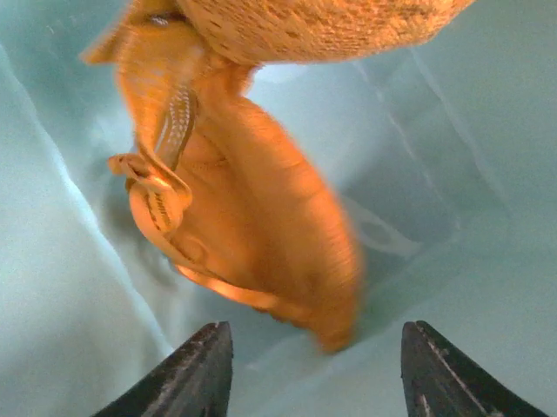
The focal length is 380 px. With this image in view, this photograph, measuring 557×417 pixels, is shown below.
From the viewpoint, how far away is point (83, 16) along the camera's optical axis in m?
0.239

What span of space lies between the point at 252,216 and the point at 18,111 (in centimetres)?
12.5

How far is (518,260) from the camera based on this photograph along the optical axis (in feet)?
0.541

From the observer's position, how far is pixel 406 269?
0.736 feet

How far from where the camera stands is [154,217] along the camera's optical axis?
16.2 centimetres

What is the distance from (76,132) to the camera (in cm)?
22.0

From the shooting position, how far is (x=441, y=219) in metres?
0.227

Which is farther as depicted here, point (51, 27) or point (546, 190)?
point (51, 27)

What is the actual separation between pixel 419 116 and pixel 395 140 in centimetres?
2.1

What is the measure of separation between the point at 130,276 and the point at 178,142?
0.366 feet

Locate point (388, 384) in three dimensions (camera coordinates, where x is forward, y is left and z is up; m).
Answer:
(0.139, -0.042, -0.067)

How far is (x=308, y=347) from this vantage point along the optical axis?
21.5 centimetres

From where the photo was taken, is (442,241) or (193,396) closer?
(193,396)

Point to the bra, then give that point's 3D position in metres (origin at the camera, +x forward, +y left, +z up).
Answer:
(269,217), at (0.165, 0.004, -0.004)

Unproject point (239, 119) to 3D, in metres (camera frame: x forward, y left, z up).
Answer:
(0.147, 0.015, 0.034)

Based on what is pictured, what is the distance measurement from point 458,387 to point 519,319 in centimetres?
8.6

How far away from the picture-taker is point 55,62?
0.765 feet

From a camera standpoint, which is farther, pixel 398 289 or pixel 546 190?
pixel 398 289
